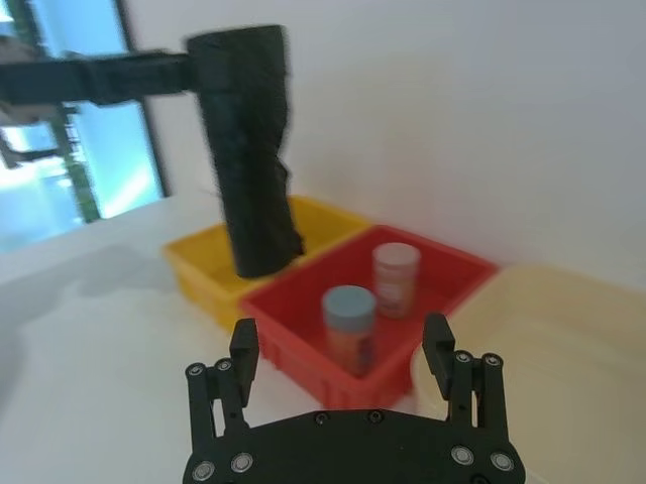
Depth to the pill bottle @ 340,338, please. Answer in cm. 37.8 cm
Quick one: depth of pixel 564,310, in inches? 16.9 in
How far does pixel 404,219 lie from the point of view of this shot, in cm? 55.3 cm
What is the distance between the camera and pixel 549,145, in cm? 39.4 cm
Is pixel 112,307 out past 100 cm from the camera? no
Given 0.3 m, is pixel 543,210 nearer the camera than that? no
